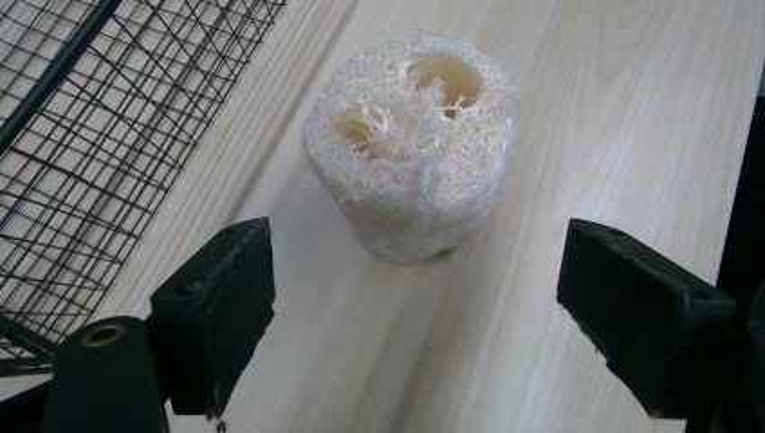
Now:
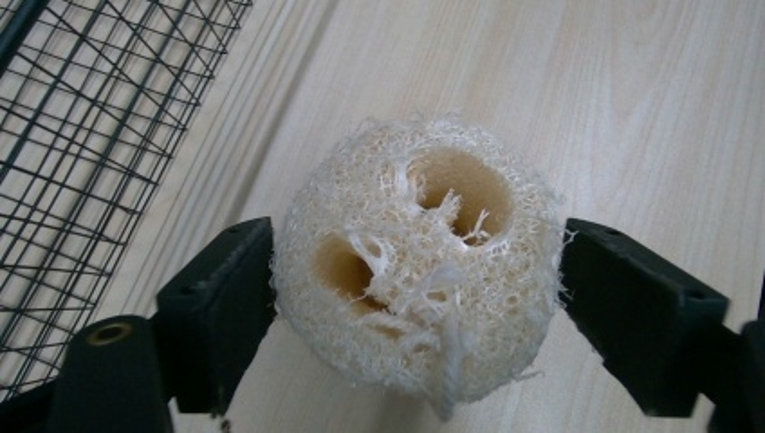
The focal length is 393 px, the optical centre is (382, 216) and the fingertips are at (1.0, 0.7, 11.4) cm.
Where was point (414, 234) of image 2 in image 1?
[408, 105]
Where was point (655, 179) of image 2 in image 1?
[634, 132]
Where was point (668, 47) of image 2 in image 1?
[649, 28]
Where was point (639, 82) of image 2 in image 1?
[623, 55]
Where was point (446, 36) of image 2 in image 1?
[456, 16]
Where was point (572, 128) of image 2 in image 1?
[561, 91]
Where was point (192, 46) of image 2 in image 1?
[235, 35]
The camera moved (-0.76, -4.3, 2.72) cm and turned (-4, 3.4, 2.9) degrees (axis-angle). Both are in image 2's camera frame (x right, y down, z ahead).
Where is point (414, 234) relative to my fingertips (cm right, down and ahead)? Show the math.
Match in image 1: (408, 105)
Lens distortion: small
Corrected for the turn = (408, 105) rotated by (4, -3.4, -2.9) degrees = (378, 74)
Disparity in y = 74 - 234 = -160 px
Pixels from centre = 74 - 216 = -142 px
Depth = (focal length * move down - pixels from centre * move ahead) / disparity = (393 * (-4.3) - (-142) * 2.72) / (-160) = (-1689.9 - (-386.24)) / (-160) = -1303.66 / (-160) = 8.1 cm
Right of the camera = (x - centre x) * depth / focal length = (414 - 382) * 8.1 / 393 = 0.7 cm
Down from the camera = (y - centre y) * depth / focal length = (234 - 216) * 8.1 / 393 = 0.4 cm
From the fingertips = (right, down, depth) - fingertips = (0.7, 0.4, 8.1) - (1.0, 0.7, 11.4) = (-0.3, -0.3, -3.3) cm
Is that point where the fingertips would close? maybe
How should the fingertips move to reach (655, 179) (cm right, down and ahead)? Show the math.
Match in image 1: (634, 132)
Lens distortion: small
Corrected for the turn = (634, 132) rotated by (4, -3.4, -2.9) degrees = (601, 94)
Disparity in y = 94 - 179 = -85 px
Pixels from centre = 94 - 216 = -122 px
Depth = (focal length * move down - pixels from centre * move ahead) / disparity = (393 * (-4.3) - (-122) * 2.72) / (-85) = (-1689.9 - (-331.84)) / (-85) = -1358.06 / (-85) = 16.0 cm
Right of the camera = (x - centre x) * depth / focal length = (655 - 382) * 16.0 / 393 = 11.1 cm
Down from the camera = (y - centre y) * depth / focal length = (179 - 216) * 16.0 / 393 = -1.5 cm
From the fingertips = (right, down, depth) - fingertips = (11.1, -1.5, 16.0) - (1.0, 0.7, 11.4) = (10.1, -2.2, 4.6) cm
Is that point where the fingertips would close? no
